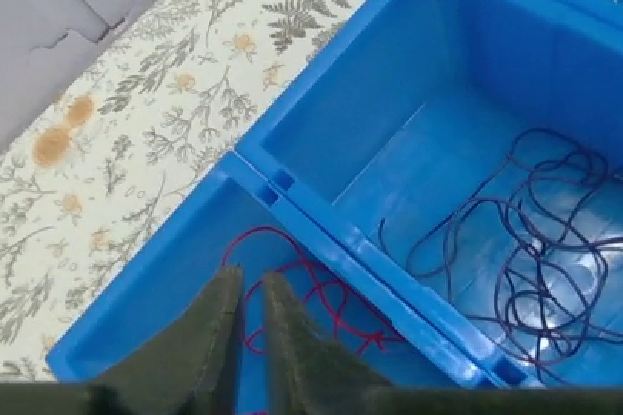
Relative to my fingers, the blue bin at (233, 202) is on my left.
